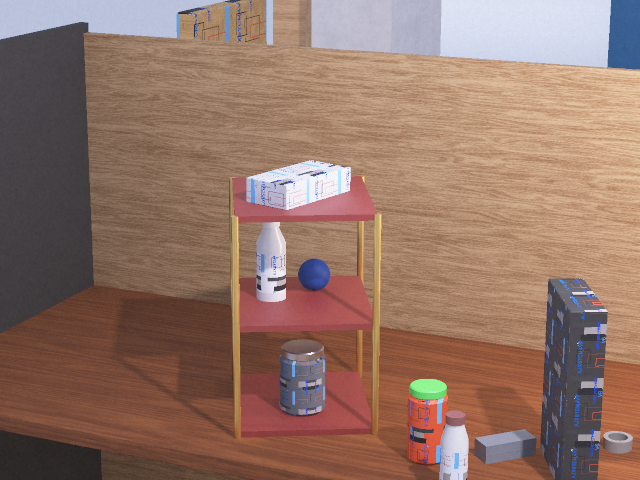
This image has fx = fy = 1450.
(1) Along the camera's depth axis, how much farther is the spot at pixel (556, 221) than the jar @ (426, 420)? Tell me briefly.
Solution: Around 0.46m deeper.
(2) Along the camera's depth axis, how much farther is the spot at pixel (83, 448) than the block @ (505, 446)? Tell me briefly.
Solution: Around 0.93m deeper.
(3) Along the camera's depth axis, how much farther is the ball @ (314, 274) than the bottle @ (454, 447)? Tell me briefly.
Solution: Around 0.35m deeper.
